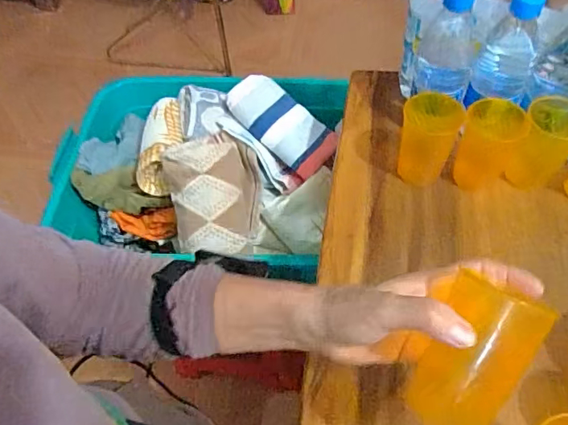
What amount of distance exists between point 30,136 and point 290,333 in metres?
1.790

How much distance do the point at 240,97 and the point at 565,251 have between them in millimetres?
504

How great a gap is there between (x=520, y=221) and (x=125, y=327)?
1.370 feet

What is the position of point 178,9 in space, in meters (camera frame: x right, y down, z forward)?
(-0.422, -0.817, 2.037)

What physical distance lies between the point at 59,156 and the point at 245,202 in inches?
12.11

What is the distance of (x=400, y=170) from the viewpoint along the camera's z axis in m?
0.563

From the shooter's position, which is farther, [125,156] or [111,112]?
[111,112]

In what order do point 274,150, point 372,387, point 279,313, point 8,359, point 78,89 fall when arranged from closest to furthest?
point 8,359
point 279,313
point 372,387
point 274,150
point 78,89

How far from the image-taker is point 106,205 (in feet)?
2.707

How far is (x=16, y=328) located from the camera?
10.52 inches

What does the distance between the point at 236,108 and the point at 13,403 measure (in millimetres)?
586

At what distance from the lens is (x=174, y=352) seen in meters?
0.407

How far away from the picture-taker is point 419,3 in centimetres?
55.3

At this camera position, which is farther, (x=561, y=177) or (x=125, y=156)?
(x=125, y=156)

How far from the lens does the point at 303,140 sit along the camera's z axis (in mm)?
789

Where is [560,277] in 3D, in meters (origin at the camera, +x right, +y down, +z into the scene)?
(0.280, 0.066, 0.487)

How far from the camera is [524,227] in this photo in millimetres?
528

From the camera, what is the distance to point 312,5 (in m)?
2.189

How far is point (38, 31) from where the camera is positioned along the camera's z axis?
210.4 cm

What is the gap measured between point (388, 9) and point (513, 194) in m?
1.853

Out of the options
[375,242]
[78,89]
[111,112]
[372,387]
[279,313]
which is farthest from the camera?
[78,89]

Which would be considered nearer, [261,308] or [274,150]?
[261,308]

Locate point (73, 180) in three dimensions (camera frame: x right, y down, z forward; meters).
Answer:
(-0.332, -0.051, 0.808)
